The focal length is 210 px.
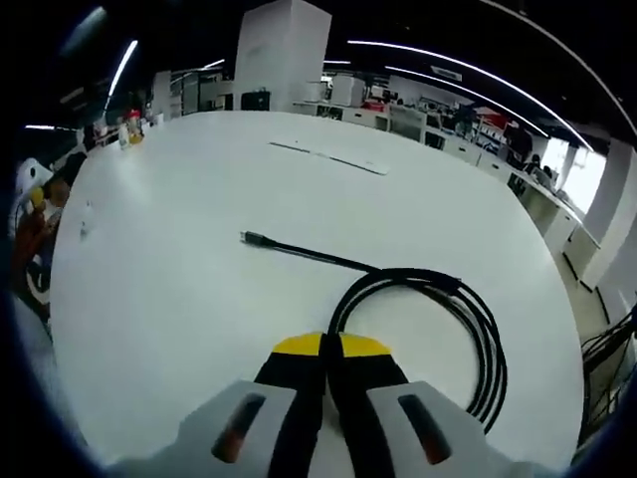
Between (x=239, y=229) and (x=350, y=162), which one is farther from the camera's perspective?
(x=350, y=162)

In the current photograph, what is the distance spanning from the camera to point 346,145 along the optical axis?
534 mm

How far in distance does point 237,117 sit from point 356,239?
1.147m

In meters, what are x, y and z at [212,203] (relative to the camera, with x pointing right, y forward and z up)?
(-0.158, 0.247, 0.052)

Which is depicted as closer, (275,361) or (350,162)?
(275,361)

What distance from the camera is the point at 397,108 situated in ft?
5.354

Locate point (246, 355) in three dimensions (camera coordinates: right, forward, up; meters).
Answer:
(-0.056, 0.118, -0.075)

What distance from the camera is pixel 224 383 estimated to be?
98 mm

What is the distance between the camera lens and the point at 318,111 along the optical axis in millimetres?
2619

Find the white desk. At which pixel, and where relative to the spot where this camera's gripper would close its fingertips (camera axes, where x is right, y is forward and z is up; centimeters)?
[160,279], offset (-16.9, 1.9, 2.1)

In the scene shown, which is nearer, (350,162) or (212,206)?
(212,206)

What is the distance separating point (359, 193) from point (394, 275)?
16.8 cm

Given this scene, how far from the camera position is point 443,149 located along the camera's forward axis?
6.008 feet

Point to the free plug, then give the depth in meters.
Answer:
(250, 239), 0.199 meters

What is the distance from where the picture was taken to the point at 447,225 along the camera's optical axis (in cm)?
27.9

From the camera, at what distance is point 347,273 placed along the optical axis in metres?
0.187

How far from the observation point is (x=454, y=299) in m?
0.177

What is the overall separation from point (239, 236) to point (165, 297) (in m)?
0.100

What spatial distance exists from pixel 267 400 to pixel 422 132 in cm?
205.1

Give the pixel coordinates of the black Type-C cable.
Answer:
[438,319]
